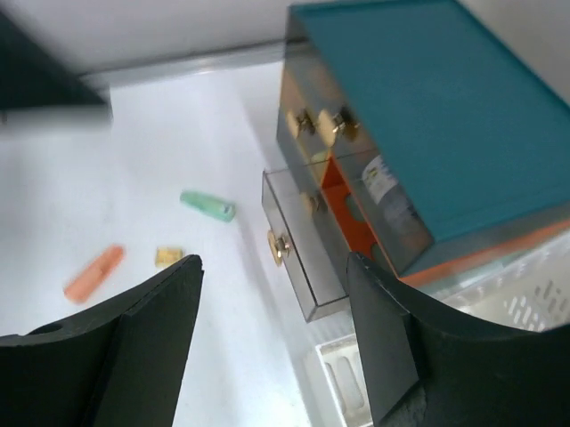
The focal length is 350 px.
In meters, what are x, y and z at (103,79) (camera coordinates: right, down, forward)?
(-0.344, -0.257, 0.656)

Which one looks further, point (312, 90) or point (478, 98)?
point (312, 90)

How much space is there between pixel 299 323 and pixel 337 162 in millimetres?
211

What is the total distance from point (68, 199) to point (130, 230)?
110 mm

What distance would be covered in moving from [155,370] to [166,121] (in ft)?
1.897

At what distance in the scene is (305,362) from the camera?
1.390 ft

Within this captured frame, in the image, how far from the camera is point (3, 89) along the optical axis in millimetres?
198

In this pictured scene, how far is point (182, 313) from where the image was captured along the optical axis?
0.394ft

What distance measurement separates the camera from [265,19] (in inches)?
31.78

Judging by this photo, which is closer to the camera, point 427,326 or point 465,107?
point 427,326

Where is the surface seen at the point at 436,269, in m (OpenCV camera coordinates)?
(0.148, 0.053, 0.346)

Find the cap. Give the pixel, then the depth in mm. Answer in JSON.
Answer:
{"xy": [207, 205], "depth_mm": 516}

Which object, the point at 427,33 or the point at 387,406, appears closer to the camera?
the point at 387,406

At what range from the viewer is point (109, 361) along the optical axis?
0.073m

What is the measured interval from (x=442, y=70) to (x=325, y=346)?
32.3 cm

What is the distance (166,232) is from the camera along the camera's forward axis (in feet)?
1.641

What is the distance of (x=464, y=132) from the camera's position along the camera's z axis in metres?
0.329

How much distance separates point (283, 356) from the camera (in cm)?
43.1
